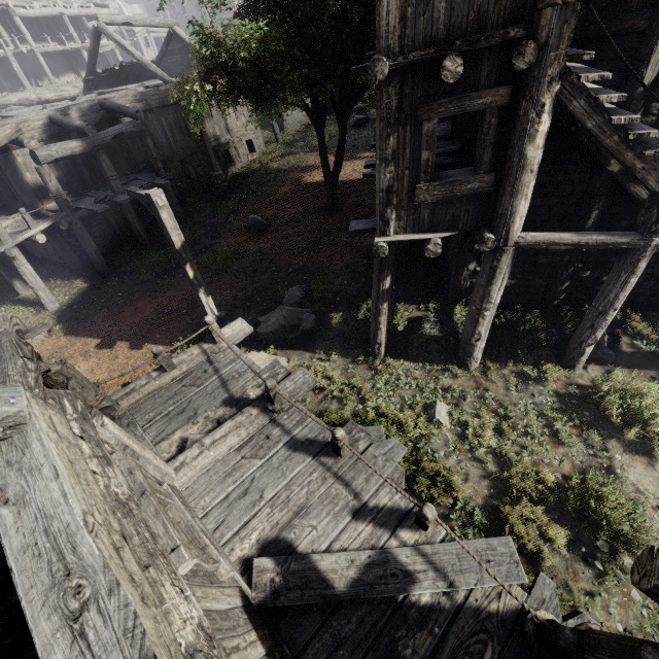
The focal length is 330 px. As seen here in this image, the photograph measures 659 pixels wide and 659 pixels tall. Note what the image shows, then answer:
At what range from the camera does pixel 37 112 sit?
15.1 meters

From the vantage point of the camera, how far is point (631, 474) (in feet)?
20.2

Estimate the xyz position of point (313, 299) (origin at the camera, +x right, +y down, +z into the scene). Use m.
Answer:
(-0.53, -1.01, 10.93)

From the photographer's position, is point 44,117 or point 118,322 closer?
point 118,322

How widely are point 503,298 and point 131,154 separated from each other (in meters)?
18.2

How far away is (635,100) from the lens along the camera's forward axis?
6.18m

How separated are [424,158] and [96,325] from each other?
496 inches

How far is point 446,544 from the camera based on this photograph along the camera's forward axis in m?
4.29

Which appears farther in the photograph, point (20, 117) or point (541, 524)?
point (20, 117)

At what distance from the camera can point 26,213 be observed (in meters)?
12.1

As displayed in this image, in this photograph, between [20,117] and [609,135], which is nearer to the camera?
[609,135]

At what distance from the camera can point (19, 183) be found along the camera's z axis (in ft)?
43.3

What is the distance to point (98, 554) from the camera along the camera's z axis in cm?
189

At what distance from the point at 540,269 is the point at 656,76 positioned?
4099mm

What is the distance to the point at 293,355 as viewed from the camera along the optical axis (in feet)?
31.4

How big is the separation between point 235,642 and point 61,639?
1.63 m

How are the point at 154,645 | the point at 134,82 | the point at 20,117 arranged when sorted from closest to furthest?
1. the point at 154,645
2. the point at 20,117
3. the point at 134,82

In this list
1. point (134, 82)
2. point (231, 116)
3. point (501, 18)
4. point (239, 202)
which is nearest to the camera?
point (501, 18)

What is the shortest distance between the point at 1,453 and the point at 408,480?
6.33 meters

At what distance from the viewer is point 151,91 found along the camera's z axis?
54.9ft

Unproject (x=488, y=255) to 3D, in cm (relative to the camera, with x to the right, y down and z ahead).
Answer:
(315, -146, 652)

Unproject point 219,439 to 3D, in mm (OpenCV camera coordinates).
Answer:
(-1851, 1851, 5562)

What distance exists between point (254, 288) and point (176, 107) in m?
13.2
